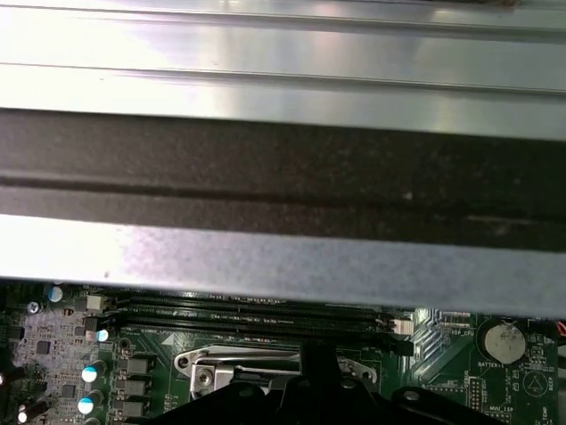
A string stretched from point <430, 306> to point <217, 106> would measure 20 centimetres.
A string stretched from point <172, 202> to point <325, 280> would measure 2 centimetres.
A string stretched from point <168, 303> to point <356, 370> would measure 10 centimetres.
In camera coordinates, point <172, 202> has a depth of 4 centimetres.
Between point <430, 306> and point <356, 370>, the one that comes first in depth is point <430, 306>.
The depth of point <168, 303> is 18 centimetres.
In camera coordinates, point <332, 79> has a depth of 22 centimetres.
